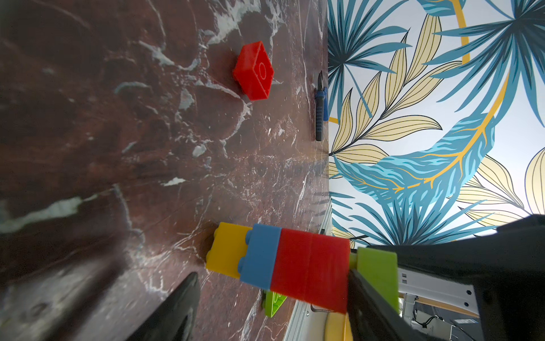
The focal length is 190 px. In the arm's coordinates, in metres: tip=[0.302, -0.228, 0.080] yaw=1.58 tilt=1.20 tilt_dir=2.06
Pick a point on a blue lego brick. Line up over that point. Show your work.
Blue lego brick: pixel (256, 265)
Spot straight below the gripper: (177, 253)
Offset right in the image ≈ 0.009 m
Offset up in the image ≈ -0.001 m
Image right, in the arm's axes = (cos(yaw), sin(yaw)) = (cos(1.58), sin(1.58)) = (-0.009, 1.000)
Image up, in the arm's axes = (-sin(yaw), cos(yaw)) = (-1.000, -0.009)
Move = offset right × image right + offset up × image up = 0.009 × (-0.009, 1.000) + (-0.001) × (-1.000, -0.009) = (0.001, 0.009) m
Goal = tip + move = (0.302, -0.228) + (0.001, 0.009) = (0.303, -0.219) m
Length of the move = √(0.001² + 0.009²) = 0.009 m
Lined up to begin with (within 0.02 m)? 0.009 < 0.02, so yes
